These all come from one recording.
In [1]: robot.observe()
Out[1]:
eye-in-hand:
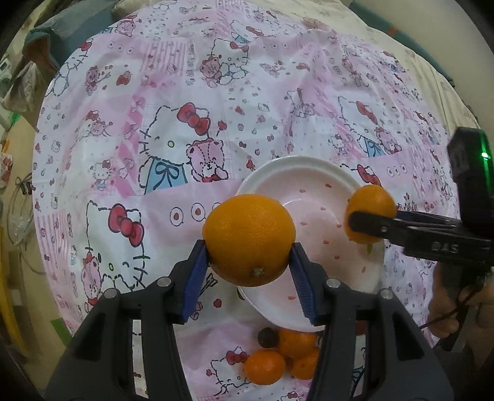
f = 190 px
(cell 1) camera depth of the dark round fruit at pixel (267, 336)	15 cm
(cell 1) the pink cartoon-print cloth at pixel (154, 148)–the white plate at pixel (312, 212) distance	21 cm
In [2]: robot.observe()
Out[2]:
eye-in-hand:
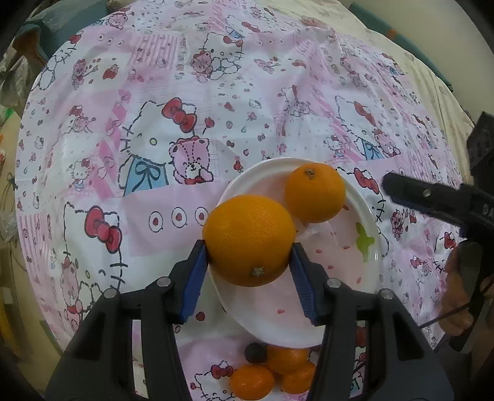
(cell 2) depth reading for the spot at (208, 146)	20 cm
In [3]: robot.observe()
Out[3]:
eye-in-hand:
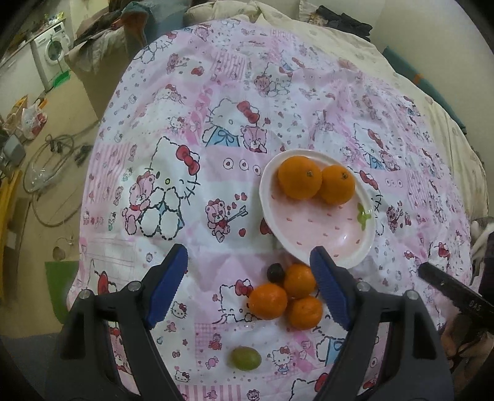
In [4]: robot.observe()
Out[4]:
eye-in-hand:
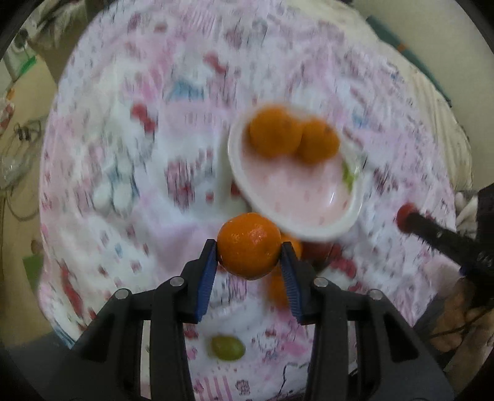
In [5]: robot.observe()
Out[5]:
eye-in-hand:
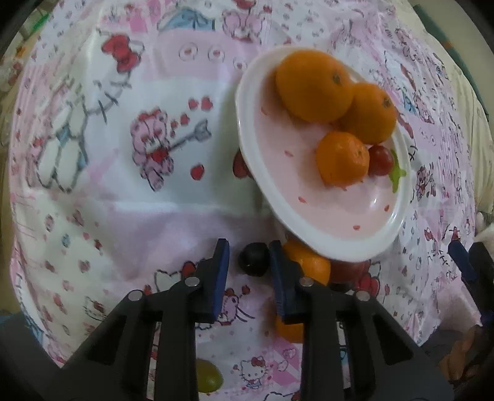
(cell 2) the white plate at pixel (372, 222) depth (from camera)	20 cm
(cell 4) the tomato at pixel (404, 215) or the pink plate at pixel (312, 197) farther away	the pink plate
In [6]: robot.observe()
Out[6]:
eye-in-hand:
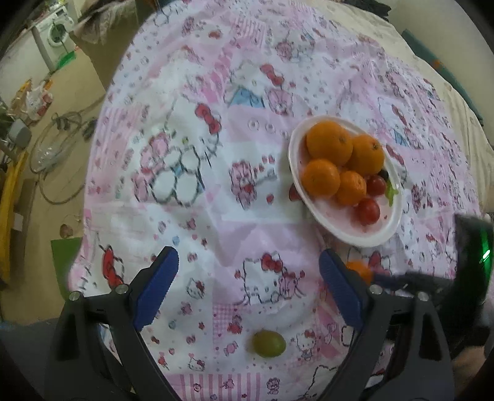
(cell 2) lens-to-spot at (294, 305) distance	17 cm
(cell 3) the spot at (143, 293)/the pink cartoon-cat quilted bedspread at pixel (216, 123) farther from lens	the pink cartoon-cat quilted bedspread at pixel (216, 123)
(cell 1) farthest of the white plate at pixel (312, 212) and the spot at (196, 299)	the white plate at pixel (312, 212)
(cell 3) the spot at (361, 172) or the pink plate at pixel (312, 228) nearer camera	the pink plate at pixel (312, 228)
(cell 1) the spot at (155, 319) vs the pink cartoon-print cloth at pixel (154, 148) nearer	the spot at (155, 319)
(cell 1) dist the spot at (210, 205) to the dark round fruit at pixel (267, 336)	15 cm
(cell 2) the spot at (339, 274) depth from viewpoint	19 cm
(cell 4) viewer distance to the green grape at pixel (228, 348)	13 cm
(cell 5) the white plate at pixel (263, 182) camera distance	10 cm
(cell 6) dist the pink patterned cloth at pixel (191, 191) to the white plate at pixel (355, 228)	20 cm
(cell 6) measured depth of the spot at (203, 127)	20 cm
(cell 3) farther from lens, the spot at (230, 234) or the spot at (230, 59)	the spot at (230, 59)
